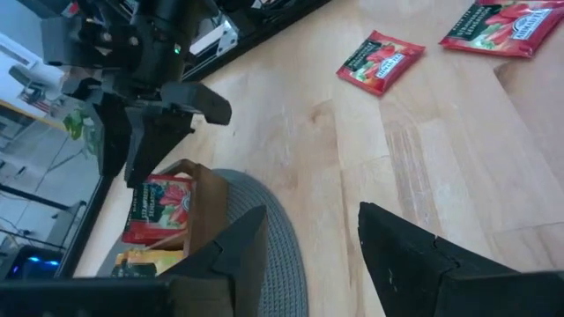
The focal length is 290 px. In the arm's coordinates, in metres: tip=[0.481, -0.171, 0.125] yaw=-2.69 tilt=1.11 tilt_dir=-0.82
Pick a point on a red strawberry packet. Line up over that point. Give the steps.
Red strawberry packet: pixel (384, 56)
Where the gripper would land: (394, 287)
Gap right in the image ≈ 0.047 m, after correcting for the viewing angle (in raw pixels, the point is left of the landing spot)
Gap up in the image ≈ 0.221 m
Image right, in the arm's axes = (cos(yaw), sin(yaw)) = (cos(-2.69), sin(-2.69)) = (-0.900, -0.436)
Image up, in the arm's axes = (-sin(yaw), cos(yaw)) = (0.436, -0.900)
Move = gap right × image right + gap up × image up = 0.047 × (-0.900, -0.436) + 0.221 × (0.436, -0.900) = (0.054, -0.219) m
Goal = tip + move = (0.481, -0.171) + (0.054, -0.219) = (0.535, -0.390) m
Distance to move = √(0.054² + (-0.219)²) = 0.226 m
Lined up before the move (within 0.02 m)? 0.226 ≥ 0.02, so no
